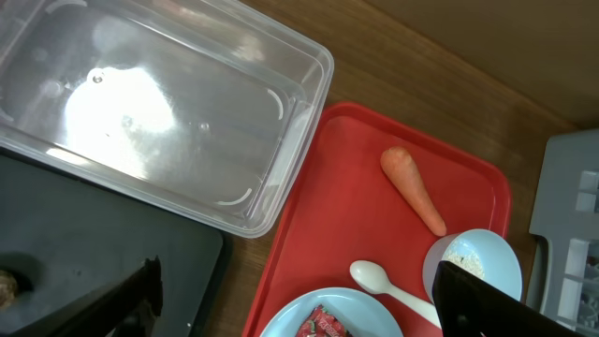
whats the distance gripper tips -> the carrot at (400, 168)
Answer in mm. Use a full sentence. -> The carrot at (400, 168) lies roughly 293 mm from the fingertips.
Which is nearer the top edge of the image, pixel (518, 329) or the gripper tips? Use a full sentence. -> The gripper tips are nearer the top of the image than pixel (518, 329).
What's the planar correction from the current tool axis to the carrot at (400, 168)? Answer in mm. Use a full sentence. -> To center the carrot at (400, 168) on the tool axis, the gripper moves 118 mm to the right and 86 mm down.
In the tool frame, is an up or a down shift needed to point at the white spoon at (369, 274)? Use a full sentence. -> For pointing at the white spoon at (369, 274), the required vertical shift in the tool frame is down.
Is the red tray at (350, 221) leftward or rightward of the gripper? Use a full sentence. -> From the hand's current position, the red tray at (350, 221) is to the right.
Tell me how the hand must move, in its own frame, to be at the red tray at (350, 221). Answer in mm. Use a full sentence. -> The TCP reaches the red tray at (350, 221) after a tool-frame translation of 61 mm to the right, 148 mm down and 235 mm forward.
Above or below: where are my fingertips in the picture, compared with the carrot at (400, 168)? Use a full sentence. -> The fingertips appear below the carrot at (400, 168) in the picture.
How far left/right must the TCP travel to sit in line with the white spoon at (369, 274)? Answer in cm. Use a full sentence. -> The arm's lateral step to align the jaws with the white spoon at (369, 274) is 8.1 cm to the right.
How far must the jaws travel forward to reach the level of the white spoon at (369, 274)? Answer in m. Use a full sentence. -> The approach-axis offset between the TCP and the white spoon at (369, 274) is 0.195 m.
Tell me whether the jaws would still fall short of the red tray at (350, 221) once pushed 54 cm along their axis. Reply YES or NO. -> NO
